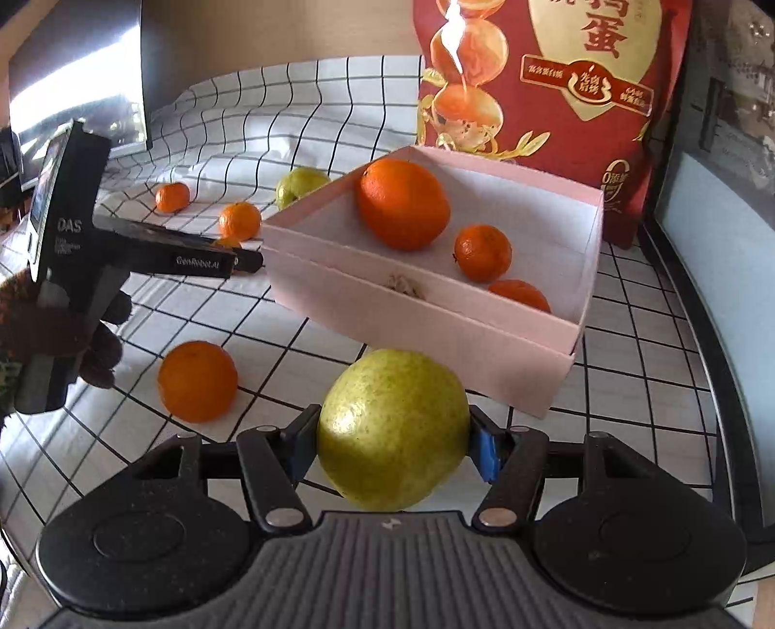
The distance of the red snack bag seen at (561, 88) from the orange seen at (402, 202) is about 0.172 metres.
The red snack bag seen at (561, 88) appears at a camera distance of 0.226 metres.
From where the picture was taken, the green apple seen at (302, 180) is about 0.306 metres away.
As the crow flies, the pink box seen at (512, 352) to the green apple seen at (302, 180) is 0.247 metres.
Measured from the camera, the farther of the orange seen at (402, 202) and the pink box seen at (512, 352) is the orange.
A gripper closing on the orange seen at (402, 202) needs an opening of about 0.077 metres.
